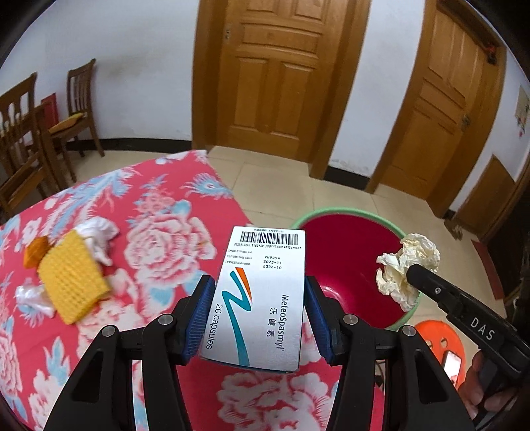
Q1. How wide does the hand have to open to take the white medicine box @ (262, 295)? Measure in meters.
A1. My estimate is 0.048 m.

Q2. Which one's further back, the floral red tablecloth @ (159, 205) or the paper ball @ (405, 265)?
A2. The floral red tablecloth is further.

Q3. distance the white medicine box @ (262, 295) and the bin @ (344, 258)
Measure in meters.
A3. roughly 0.383 m

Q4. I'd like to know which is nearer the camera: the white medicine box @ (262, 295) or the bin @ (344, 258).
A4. The white medicine box, by the look of it.

